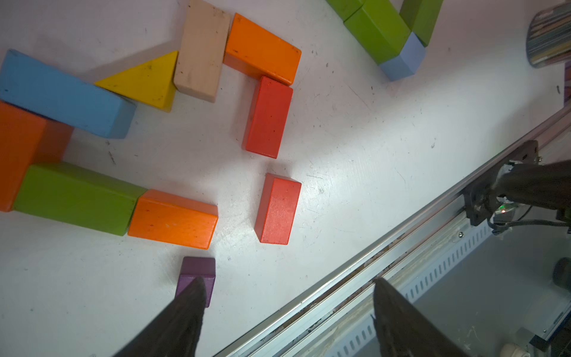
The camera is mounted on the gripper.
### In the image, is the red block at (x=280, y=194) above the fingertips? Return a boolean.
True.

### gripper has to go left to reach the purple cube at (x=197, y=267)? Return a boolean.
True

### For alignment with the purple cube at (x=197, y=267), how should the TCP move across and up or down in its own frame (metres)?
0.08 m to the left, then 0.06 m down.

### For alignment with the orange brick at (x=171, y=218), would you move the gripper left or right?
Left.

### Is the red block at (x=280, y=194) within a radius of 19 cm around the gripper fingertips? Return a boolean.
True

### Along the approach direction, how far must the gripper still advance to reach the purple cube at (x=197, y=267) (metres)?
0.06 m.

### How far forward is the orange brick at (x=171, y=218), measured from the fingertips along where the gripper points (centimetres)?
6 cm.

